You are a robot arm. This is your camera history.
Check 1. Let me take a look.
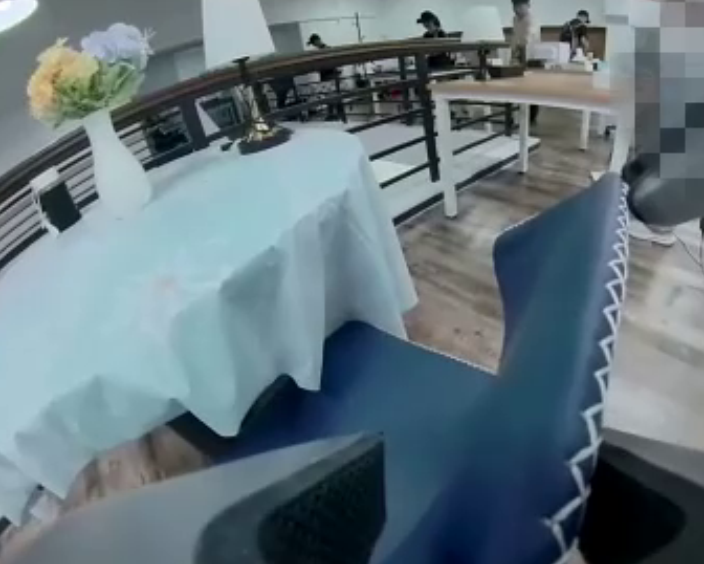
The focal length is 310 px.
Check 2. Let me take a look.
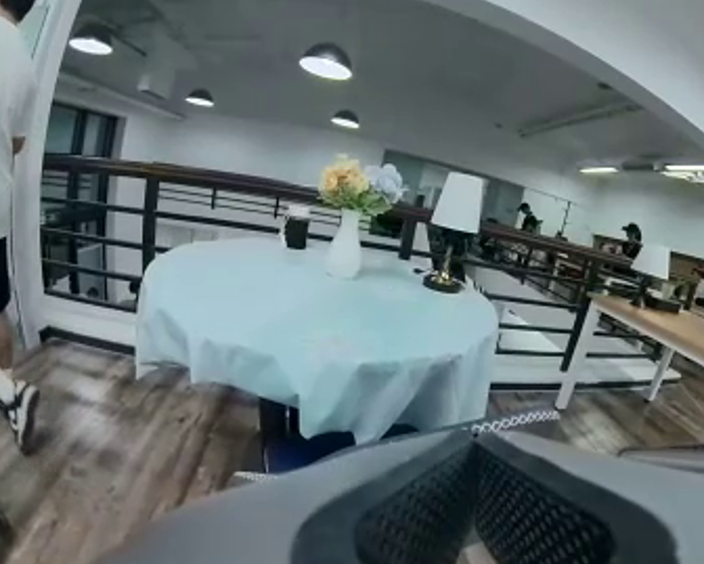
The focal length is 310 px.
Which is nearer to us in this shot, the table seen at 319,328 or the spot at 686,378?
The table seen at 319,328.

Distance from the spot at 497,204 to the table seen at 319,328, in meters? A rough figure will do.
Approx. 5.8 m.

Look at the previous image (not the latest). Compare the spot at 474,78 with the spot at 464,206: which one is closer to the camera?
The spot at 474,78.

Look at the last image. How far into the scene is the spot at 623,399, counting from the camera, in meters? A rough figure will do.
Approx. 1.6 m.

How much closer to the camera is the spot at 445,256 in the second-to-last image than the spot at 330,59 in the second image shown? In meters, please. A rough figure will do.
1.1 m.

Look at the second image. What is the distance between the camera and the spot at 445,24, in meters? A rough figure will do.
Approx. 3.1 m.

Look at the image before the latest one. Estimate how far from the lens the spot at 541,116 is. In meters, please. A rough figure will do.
Approx. 3.5 m.

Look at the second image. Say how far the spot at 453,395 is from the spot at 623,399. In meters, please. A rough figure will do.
Approx. 2.0 m.

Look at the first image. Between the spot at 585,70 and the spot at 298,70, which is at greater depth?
The spot at 585,70.

